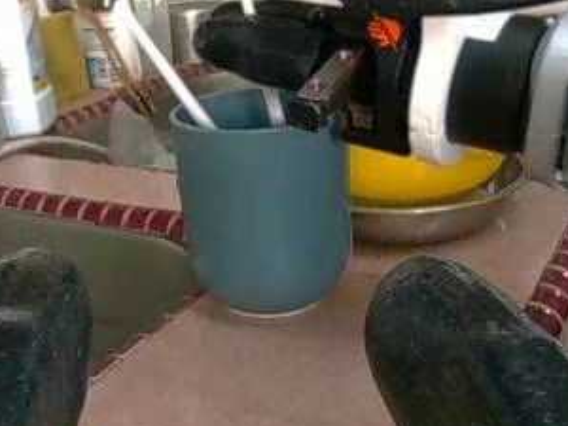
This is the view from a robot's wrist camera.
(1) I'd like the distance from the camera to point (x=33, y=355). Report lengths in centimeters.
Solution: 7.1 centimetres
(2) What's the range from the camera to the blue cup seen at (x=262, y=222) (centimeters)?
Solution: 34.6 centimetres
(3) Can you tell how far point (x=555, y=237) is from the camera (centimeters)?
Solution: 43.5 centimetres
(4) Tell me how far into the scene point (x=40, y=264) sits, measured from the camera. Report lengths in centimeters.
Solution: 9.8 centimetres
(5) camera to point (x=436, y=245) distance pls
Report lengths in centimeters.
Solution: 43.5 centimetres
(6) is the camera less than 48 centimetres away from point (x=300, y=383)
Solution: Yes
